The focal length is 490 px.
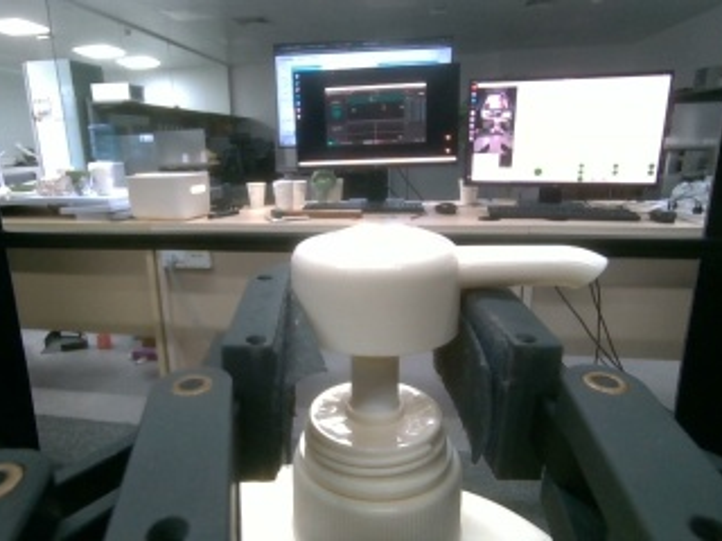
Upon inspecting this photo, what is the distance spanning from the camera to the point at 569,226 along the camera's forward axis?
1.325 m

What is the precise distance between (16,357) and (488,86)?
1.663 meters

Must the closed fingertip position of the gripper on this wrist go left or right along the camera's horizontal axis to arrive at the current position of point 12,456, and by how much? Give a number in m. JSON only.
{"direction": "left", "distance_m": 0.043}

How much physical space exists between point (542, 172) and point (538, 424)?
5.855 feet

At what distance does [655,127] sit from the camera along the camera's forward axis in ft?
5.312

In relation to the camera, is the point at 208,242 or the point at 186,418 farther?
the point at 208,242

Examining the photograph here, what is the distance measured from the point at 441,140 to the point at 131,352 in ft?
5.510

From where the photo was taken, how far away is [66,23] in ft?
14.940

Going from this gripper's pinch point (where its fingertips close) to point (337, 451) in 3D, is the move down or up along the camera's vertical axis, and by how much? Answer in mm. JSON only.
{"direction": "down", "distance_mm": 24}

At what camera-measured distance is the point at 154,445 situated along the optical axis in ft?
0.188

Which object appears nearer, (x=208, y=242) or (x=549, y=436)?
(x=549, y=436)

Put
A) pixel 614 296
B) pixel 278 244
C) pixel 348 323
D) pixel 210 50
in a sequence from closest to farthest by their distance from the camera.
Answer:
pixel 348 323
pixel 278 244
pixel 614 296
pixel 210 50

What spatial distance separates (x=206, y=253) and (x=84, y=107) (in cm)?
406.9

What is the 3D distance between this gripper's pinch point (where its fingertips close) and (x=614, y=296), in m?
1.547

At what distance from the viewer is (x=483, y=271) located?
0.092 m

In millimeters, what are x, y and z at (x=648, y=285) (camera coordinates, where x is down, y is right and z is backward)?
(42, 820, -1457)

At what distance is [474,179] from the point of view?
5.822 feet

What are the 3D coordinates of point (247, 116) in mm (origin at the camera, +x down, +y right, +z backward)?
(-1505, -1113, -4698)

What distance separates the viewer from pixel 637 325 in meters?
1.493

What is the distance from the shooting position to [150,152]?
4746mm

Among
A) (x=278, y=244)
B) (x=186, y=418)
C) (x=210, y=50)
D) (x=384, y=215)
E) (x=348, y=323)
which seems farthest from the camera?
(x=210, y=50)

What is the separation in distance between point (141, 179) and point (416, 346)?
5.566ft

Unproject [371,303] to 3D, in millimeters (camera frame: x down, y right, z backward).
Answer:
(5, 2, -82)

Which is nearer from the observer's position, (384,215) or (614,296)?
(614,296)

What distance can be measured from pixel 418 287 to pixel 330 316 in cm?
1.6

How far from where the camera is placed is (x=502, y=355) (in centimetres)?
7.8

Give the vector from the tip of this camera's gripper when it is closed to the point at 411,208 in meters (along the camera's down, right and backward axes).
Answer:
(-0.230, 0.177, -1.655)
